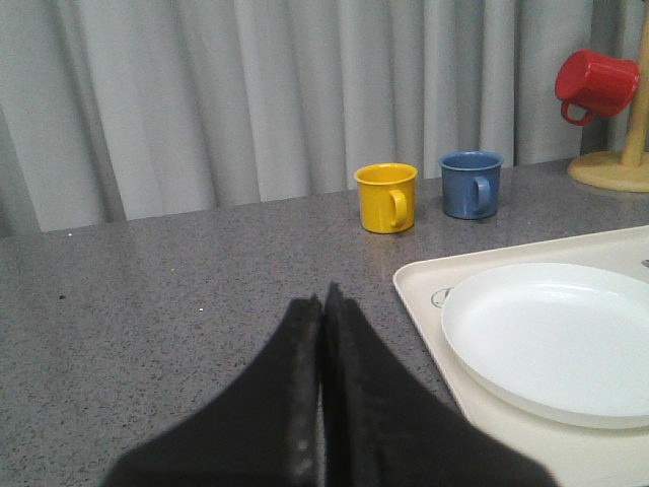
The camera sees the point at (67, 453) at a depth of 337 mm.
In this photo, of the point at (326, 95) and the point at (332, 422), the one closer to the camera is the point at (332, 422).
For the point at (574, 180) versus the point at (25, 306), closer to the camera is the point at (25, 306).
Between the point at (415, 264) and the point at (183, 449), the greater distance from the camera belongs to the point at (415, 264).
In the real scene, the point at (574, 180) and the point at (183, 449) are separated by 768 mm, point to point.
